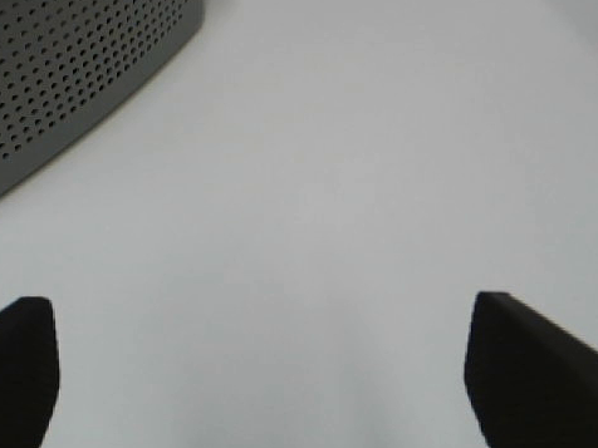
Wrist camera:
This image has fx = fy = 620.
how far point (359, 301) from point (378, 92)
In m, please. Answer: They're about 0.216 m apart.
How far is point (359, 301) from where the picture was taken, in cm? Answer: It's roughly 42.0 cm from the lens.
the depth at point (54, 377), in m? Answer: Close to 0.119 m.
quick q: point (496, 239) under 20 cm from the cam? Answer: no
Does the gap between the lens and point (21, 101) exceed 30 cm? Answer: yes
